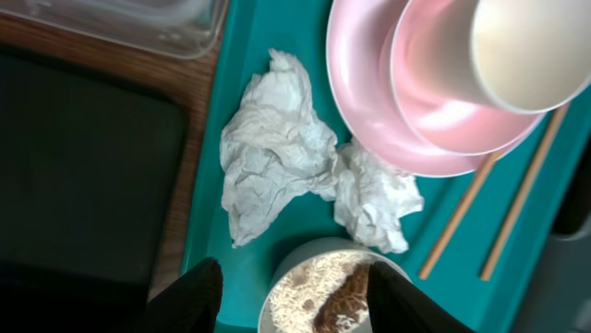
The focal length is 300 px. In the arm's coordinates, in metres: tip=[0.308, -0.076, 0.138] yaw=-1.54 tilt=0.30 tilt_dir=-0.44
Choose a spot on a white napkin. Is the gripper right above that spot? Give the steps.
White napkin: pixel (280, 158)
Spot straight below the gripper: (270, 179)
Gap right in the image: about 0.007 m
Gap up in the image: about 0.017 m
Image right, in the arm's axes = (cos(yaw), sin(yaw)) = (cos(-1.54), sin(-1.54)) = (0.031, -1.000)
Image up, in the arm's axes = (-sin(yaw), cos(yaw)) = (1.000, 0.031)
Move = gap right * image right + gap up * image up = 0.007 * (0.031, -1.000) + 0.017 * (1.000, 0.031) = (0.017, -0.006) m
New position = tip + move = (0.308, -0.076) + (0.017, -0.006) = (0.325, -0.082) m
Distance to move = sqrt(0.017^2 + (-0.006)^2) = 0.018 m
Lined up (within 0.02 m)? 0.018 < 0.02, so yes
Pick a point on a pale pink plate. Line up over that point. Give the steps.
Pale pink plate: pixel (360, 22)
Spot straight below the gripper: (270, 179)
Gap right in the image: about 0.063 m
Gap up in the image: about 0.112 m
Image right, in the arm's axes = (cos(yaw), sin(yaw)) = (cos(-1.54), sin(-1.54)) = (0.031, -1.000)
Image up, in the arm's axes = (-sin(yaw), cos(yaw)) = (1.000, 0.031)
Move = gap right * image right + gap up * image up = 0.063 * (0.031, -1.000) + 0.112 * (1.000, 0.031) = (0.114, -0.060) m
New position = tip + move = (0.308, -0.076) + (0.114, -0.060) = (0.422, -0.136) m
Distance to move = sqrt(0.114^2 + (-0.060)^2) = 0.129 m
Lined up before moving (within 0.02 m)? 0.129 >= 0.02, so no
